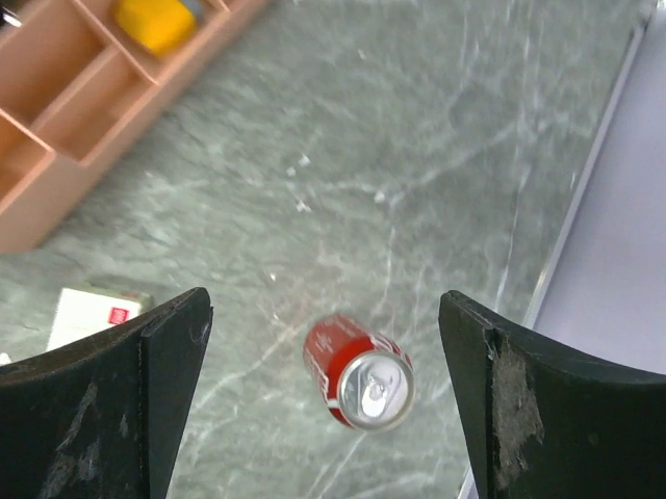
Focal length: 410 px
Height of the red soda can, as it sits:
115 millimeters.
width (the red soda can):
61 millimeters.
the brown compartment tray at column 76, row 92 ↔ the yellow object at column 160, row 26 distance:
77 millimeters.
